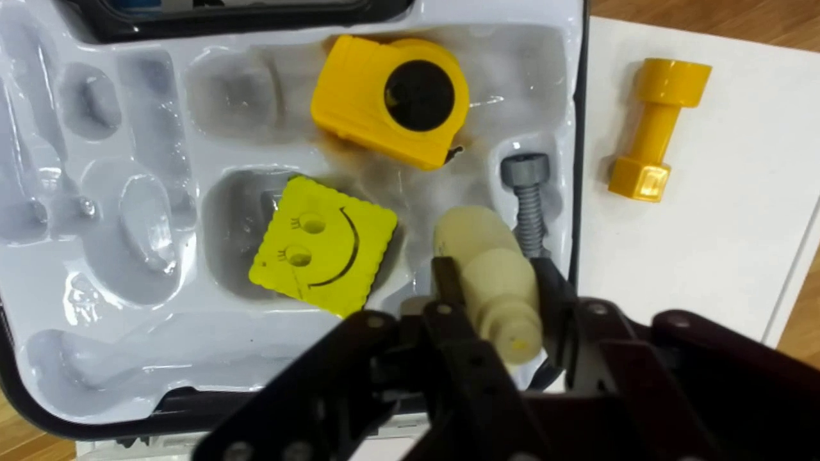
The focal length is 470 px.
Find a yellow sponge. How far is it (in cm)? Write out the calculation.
Location: (328, 234)
Opposite edges: (269, 225), (377, 269)
Size in pixels = √((377 − 269)² + (269 − 225)²) = 117 px
Actual size ≈ 4.9 cm
Distance = focal length × actual size / size in pixels = 470 × 4.9 / 117 = 19.7 cm
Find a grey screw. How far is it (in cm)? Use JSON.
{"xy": [525, 168], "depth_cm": 19.9}
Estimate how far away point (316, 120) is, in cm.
19.5
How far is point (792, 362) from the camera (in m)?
0.104
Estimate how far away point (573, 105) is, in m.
0.197
